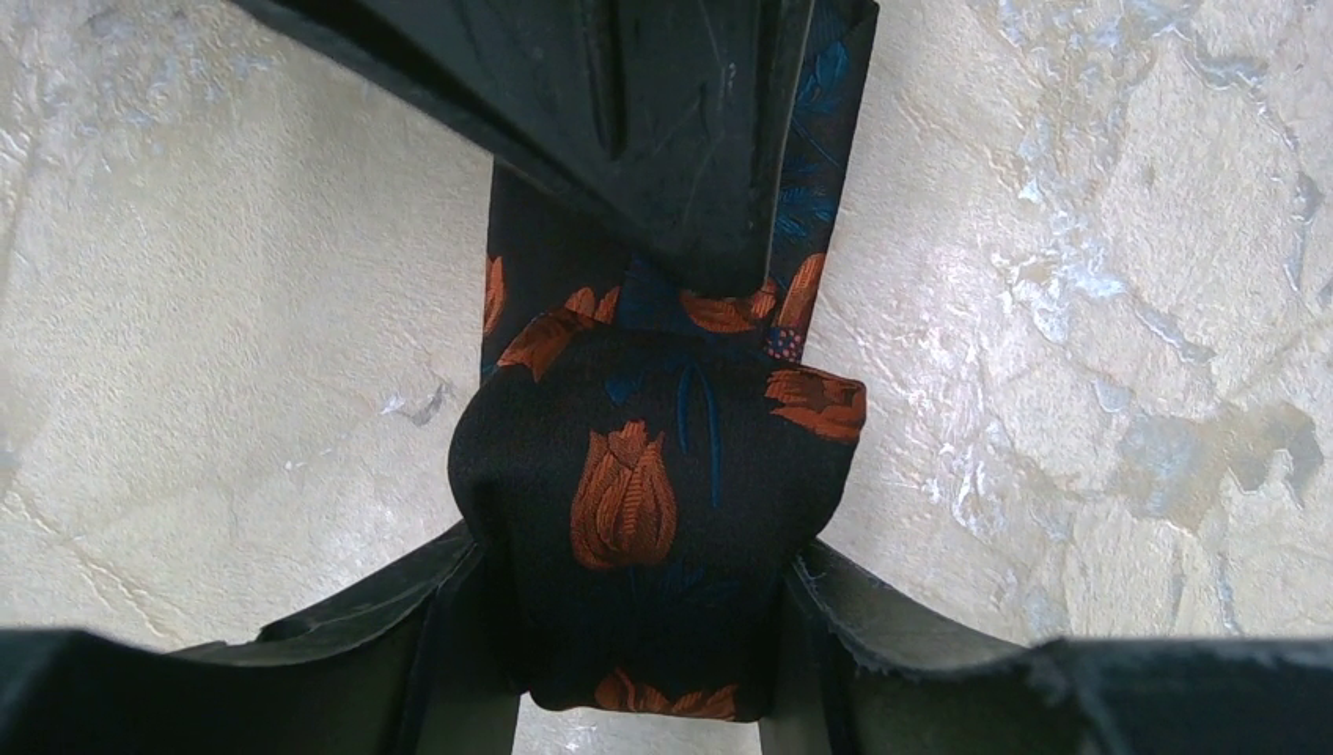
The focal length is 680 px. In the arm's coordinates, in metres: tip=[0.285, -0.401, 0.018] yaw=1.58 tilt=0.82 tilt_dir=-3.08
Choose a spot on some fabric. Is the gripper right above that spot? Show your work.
Fabric: at (654, 439)
Going straight down, the gripper lands at: (642, 492)
Gap right in the image ≈ 0.006 m
Gap up in the image ≈ 0.016 m
Image right, in the arm's axes = (cos(yaw), sin(yaw)) = (cos(1.58), sin(1.58)) = (-0.009, 1.000)
Image up, in the arm's axes = (-sin(yaw), cos(yaw)) = (-1.000, -0.009)
Move = gap right × image right + gap up × image up = 0.006 × (-0.009, 1.000) + 0.016 × (-1.000, -0.009) = (-0.016, 0.006) m
Target = tip + move = (0.285, -0.401) + (-0.016, 0.006) = (0.269, -0.395) m
Length of the move = √((-0.016)² + 0.006²) = 0.017 m
Lined up (within 0.02 m)? 0.017 < 0.02, so yes
